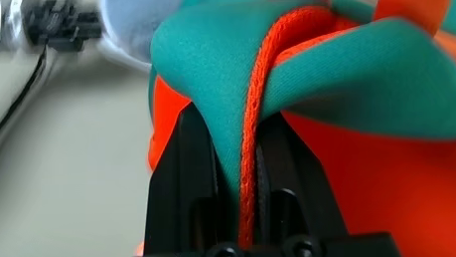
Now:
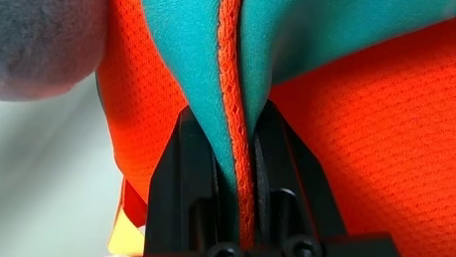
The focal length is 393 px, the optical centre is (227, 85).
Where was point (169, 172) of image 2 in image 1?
on the gripper
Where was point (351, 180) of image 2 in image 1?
hidden
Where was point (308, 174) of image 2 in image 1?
on the gripper
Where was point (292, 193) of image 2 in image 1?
on the gripper
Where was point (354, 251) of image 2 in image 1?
on the gripper
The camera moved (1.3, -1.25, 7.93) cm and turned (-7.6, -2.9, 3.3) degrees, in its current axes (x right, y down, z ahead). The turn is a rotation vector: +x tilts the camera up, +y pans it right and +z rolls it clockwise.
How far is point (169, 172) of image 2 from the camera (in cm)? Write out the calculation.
Match in image 1: it moves with the camera, so can't triangulate
Depth ≈ 9.3 cm
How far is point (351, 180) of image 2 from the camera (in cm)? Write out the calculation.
Match in image 1: hidden, so can't triangulate
Depth ≈ 13.0 cm
